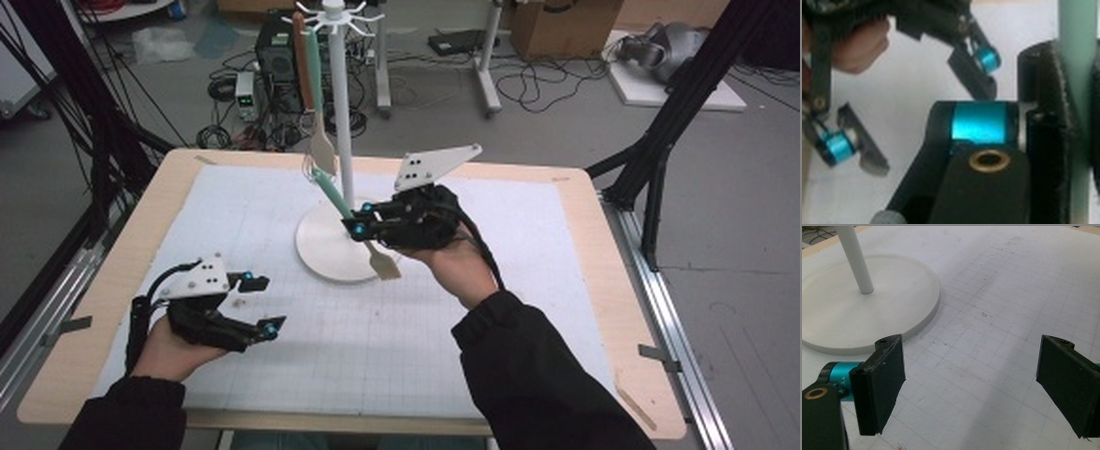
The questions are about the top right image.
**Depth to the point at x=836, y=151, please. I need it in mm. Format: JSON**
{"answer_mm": 256}

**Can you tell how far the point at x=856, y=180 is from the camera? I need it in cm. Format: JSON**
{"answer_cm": 39.8}

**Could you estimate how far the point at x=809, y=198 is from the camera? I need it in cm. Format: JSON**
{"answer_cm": 39.3}

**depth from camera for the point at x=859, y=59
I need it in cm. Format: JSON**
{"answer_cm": 33.1}

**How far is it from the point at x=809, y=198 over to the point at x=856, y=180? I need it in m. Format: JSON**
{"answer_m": 0.035}

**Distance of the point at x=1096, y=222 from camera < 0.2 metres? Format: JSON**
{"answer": false}

